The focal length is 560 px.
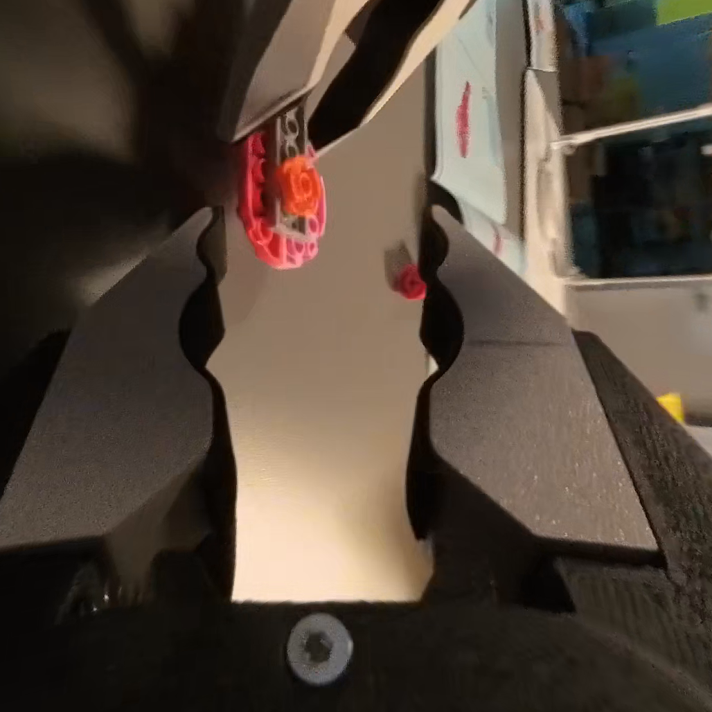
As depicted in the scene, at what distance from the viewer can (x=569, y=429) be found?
8.0 centimetres

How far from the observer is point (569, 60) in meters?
2.748

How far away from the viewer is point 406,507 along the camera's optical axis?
26.7 centimetres

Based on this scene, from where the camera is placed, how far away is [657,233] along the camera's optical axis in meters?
4.152

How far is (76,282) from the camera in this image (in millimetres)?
115

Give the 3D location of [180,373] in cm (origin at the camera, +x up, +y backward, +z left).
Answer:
(-0.1, -8.5, 2.7)

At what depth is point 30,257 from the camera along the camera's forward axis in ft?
0.347

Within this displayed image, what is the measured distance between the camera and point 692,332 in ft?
12.524

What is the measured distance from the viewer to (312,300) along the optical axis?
193 millimetres

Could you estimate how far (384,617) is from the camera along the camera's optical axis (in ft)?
0.189
